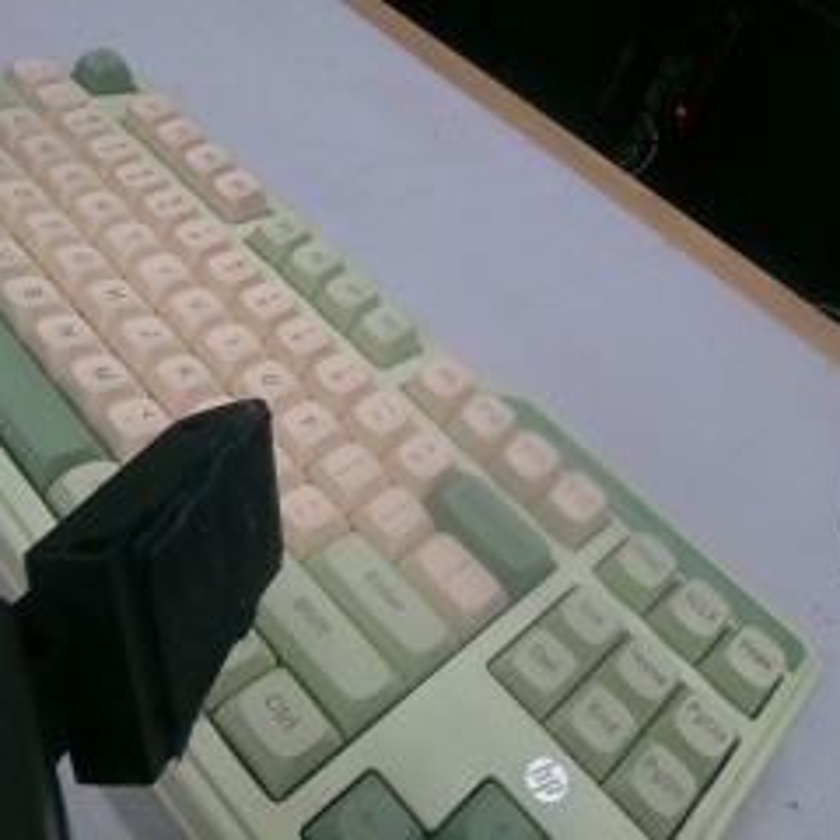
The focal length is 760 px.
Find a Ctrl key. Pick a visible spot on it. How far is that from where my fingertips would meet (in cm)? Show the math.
Where the fingertips would meet: pixel (562, 464), depth ≈ 11.2 cm
Ctrl key: pixel (278, 733), depth ≈ 15.7 cm
Forward = object depth − fingertip depth = 15.7 − 11.2 = 4.5 cm
Right of the fingertips ≈ -5.5 cm
Down from the fingertips ≈ 5.8 cm
Distance = √(forward² + right² + down²) = √(4.5² + (-5.5)² + 5.8²) = 9.2 cm
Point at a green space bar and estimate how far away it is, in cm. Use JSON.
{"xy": [47, 442], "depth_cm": 18.7}
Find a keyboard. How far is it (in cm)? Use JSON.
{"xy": [512, 673], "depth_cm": 18.6}
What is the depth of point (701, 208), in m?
1.943
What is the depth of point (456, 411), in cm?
23.7
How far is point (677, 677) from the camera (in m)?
0.193
